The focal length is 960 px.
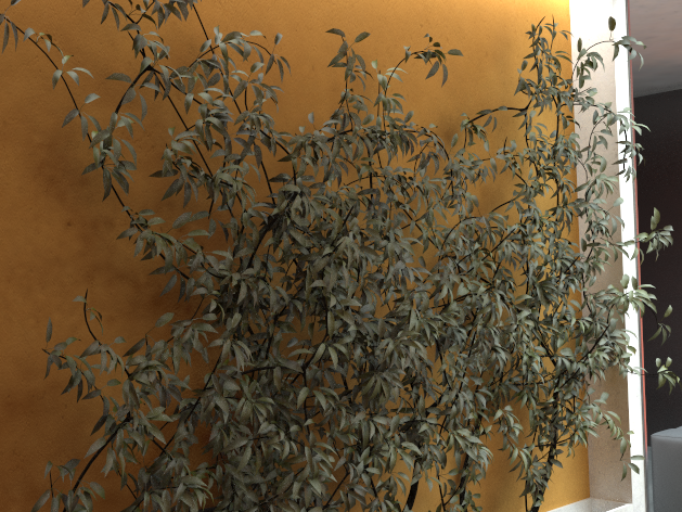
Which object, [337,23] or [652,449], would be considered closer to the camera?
[337,23]

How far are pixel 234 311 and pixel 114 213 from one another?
0.49m

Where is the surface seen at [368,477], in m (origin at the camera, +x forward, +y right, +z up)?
(3.28, 0.09, -0.76)

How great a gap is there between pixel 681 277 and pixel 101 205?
19.3 ft

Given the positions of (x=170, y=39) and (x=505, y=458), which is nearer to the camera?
(x=170, y=39)

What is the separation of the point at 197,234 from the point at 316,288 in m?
0.50

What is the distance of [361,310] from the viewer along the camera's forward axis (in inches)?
133

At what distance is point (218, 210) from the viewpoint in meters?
3.39

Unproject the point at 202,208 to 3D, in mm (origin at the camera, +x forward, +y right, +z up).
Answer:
(3354, -472, 160)

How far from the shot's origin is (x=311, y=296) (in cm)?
323

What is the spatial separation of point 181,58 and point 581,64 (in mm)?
1921

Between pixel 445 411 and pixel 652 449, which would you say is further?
pixel 652 449

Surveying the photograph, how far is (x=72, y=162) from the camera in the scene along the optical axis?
3062 mm

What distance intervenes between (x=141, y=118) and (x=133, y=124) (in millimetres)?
229

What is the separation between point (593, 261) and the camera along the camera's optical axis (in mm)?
4310

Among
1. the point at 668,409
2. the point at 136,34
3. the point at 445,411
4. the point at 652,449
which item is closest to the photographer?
the point at 136,34

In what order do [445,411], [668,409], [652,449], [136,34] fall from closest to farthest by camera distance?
[136,34], [445,411], [652,449], [668,409]

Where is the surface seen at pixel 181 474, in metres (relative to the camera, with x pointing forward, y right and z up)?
(2.75, -0.45, -0.62)

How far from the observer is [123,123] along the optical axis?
9.98 feet

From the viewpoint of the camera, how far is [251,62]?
3516mm

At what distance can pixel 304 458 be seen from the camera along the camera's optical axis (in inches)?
115

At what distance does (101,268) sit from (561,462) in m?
2.20

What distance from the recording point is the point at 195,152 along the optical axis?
3.04m
